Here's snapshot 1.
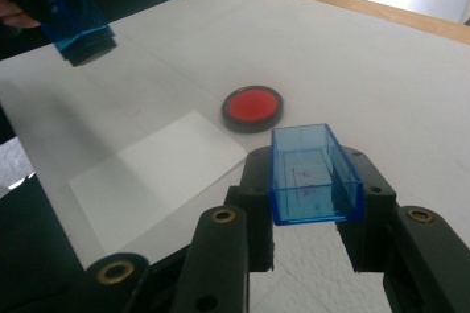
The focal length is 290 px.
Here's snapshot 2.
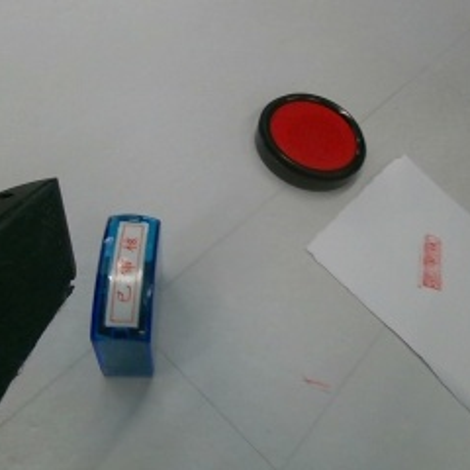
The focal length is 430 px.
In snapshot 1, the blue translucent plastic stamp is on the right.
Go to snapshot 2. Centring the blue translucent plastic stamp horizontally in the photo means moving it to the right.
